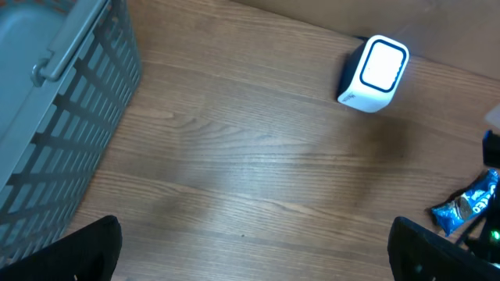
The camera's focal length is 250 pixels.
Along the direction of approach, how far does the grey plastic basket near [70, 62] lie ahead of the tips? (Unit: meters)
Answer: 0.127
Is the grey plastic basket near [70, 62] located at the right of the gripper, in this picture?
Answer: No
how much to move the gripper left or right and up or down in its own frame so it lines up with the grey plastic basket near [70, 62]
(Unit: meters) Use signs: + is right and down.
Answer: [-0.137, -0.042]
